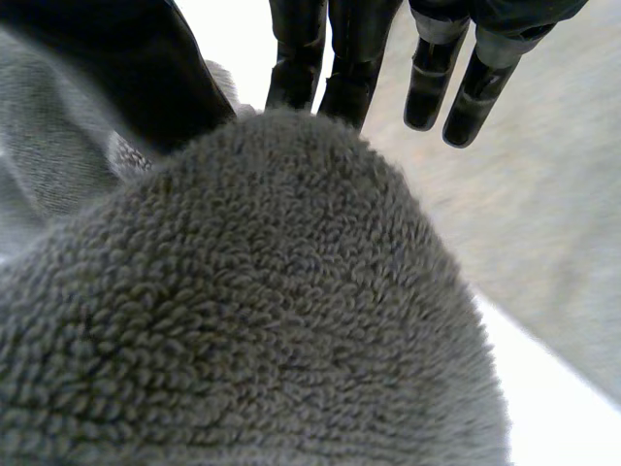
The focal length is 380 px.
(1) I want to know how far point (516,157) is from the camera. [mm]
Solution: 625
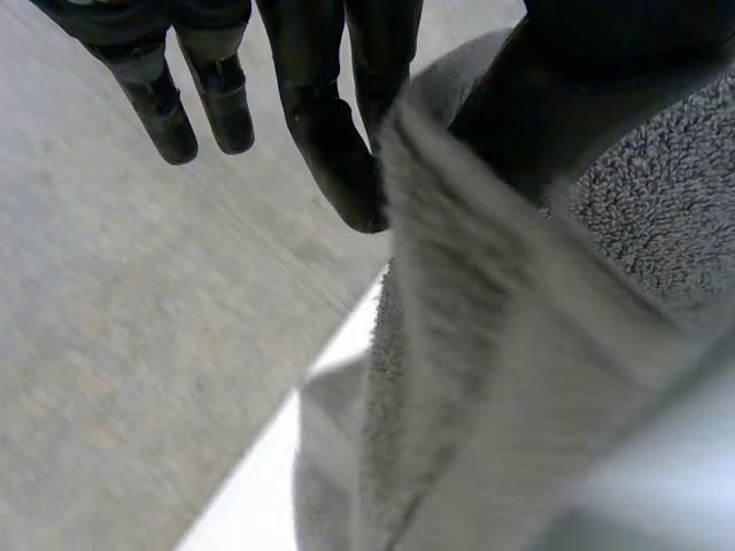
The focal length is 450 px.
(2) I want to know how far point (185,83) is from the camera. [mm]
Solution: 633
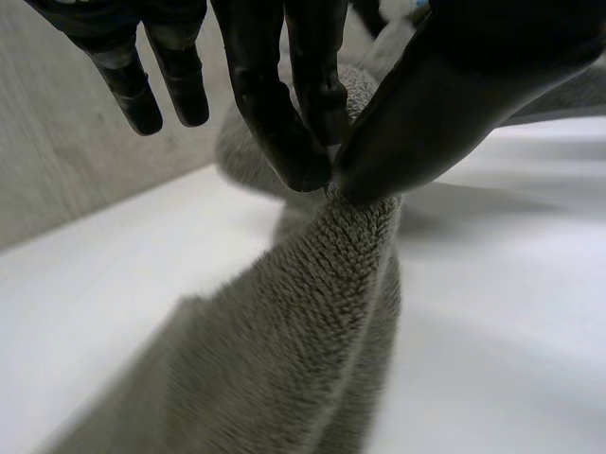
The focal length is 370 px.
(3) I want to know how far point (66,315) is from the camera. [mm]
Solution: 384
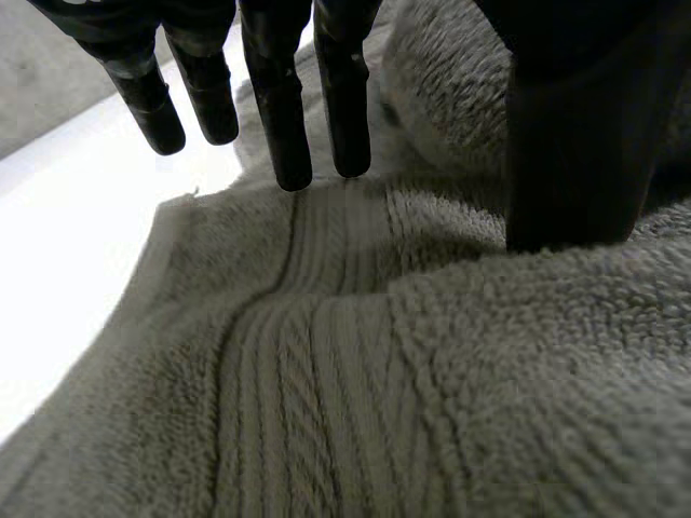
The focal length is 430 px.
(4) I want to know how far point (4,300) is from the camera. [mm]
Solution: 275
